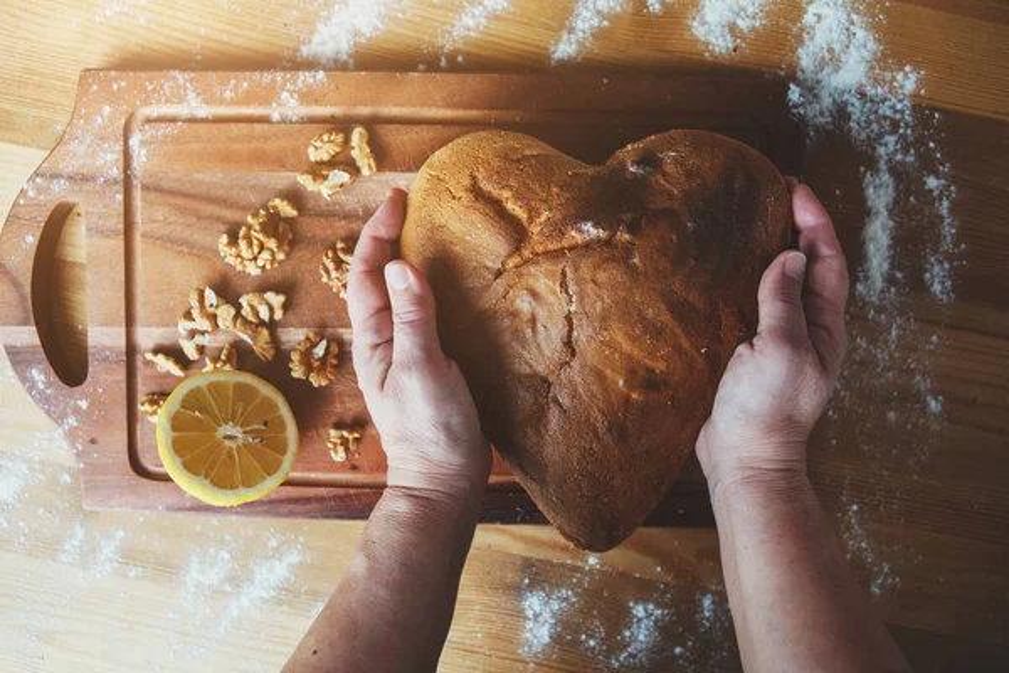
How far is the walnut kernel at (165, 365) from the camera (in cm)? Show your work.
Edges: (143, 353), (186, 373)
Real size ≈ 2.5 cm
Apparent size = √((186 - 143)² + (373 - 353)²) = 47 px
Focal length ≈ 1100 px
Depth = focal length × real size / apparent size = 1100 × 2.5 / 47 = 58.5 cm
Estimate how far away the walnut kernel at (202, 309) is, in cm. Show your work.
Edges: (206, 286), (206, 332)
Real size ≈ 2.4 cm
Apparent size = 332 - 286 = 46 px
Depth = focal length × real size / apparent size = 1100 × 2.4 / 46 = 57.4 cm
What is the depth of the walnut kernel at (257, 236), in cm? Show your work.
Edges: (224, 261), (296, 209)
Real size ≈ 4.6 cm
Apparent size = √((296 - 224)² + (261 - 209)²) = 89 px
Depth = focal length × real size / apparent size = 1100 × 4.6 / 89 = 56.9 cm
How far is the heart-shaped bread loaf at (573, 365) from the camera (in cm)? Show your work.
Edges: (612, 154), (612, 548)
Real size ≈ 17.7 cm
Apparent size = 548 - 154 = 394 px
Depth = focal length × real size / apparent size = 1100 × 17.7 / 394 = 49.4 cm
